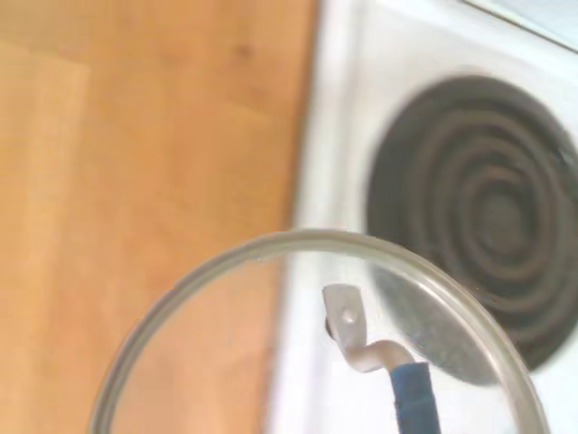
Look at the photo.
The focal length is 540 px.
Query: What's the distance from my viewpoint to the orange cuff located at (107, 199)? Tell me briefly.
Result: I'd need a view that shows the orange cuff, and this one doesn't.
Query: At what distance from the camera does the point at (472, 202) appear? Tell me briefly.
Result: The camera is 13.2 in from the point at (472, 202).
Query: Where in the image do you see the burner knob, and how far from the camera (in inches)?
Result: I don't see any burner knob in this image.
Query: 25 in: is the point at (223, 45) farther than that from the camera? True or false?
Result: false
